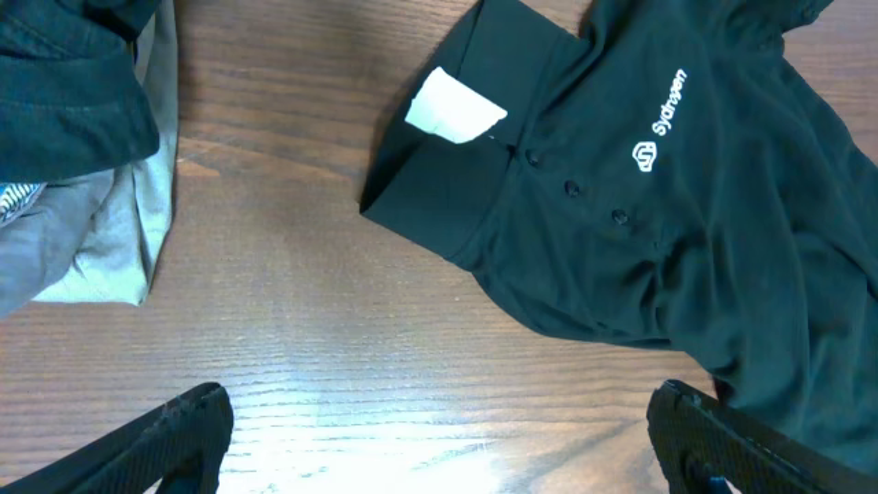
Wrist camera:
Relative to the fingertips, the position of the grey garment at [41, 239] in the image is higher.
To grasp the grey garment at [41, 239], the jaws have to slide left.
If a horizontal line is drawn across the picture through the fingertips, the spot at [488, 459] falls below it.
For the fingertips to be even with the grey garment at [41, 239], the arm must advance 0.109 m.
